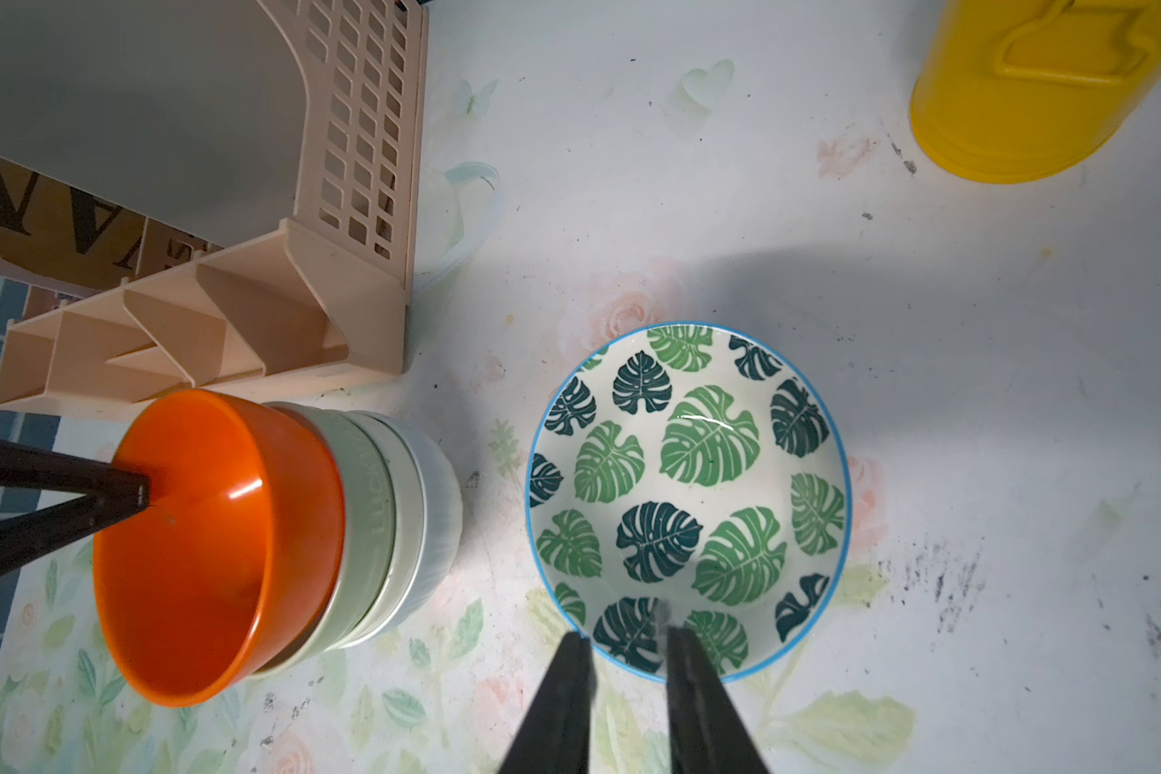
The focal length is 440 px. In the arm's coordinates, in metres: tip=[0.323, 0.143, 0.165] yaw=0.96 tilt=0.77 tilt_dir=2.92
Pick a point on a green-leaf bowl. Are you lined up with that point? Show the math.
Green-leaf bowl: at (689, 478)
Going straight down, the gripper lands at: (704, 577)
Error right in the image ≈ -0.006 m
Error up in the image ≈ 0.041 m
Image right, in the arm's axes = (cos(yaw), sin(yaw)) = (cos(0.96), sin(0.96)) = (0.574, 0.819)
Image up, in the arm's axes = (-sin(yaw), cos(yaw)) = (-0.819, 0.574)
Move = error right × image right + error up × image up = -0.006 × (0.574, 0.819) + 0.041 × (-0.819, 0.574) = (-0.037, 0.019) m
Target = tip + move = (0.323, 0.143) + (-0.037, 0.019) = (0.286, 0.162) m
Length of the move = √((-0.037)² + 0.019²) = 0.042 m
Lined up (within 0.02 m)? 0.042 ≥ 0.02, so no
